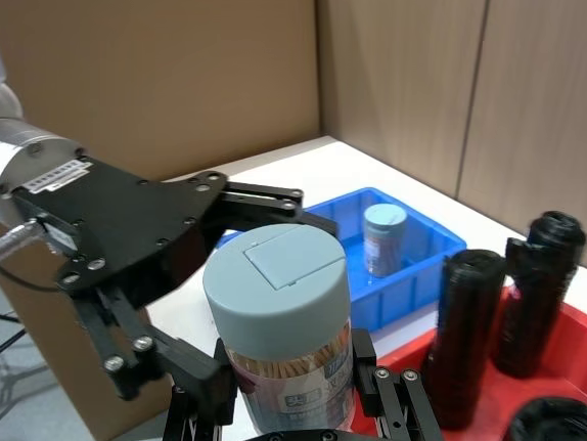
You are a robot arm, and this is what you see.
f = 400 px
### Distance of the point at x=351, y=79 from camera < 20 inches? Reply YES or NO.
NO.

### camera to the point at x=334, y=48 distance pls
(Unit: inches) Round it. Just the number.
31

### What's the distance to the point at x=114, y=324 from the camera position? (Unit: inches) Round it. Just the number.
6

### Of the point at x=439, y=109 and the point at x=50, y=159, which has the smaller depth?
point at x=50, y=159

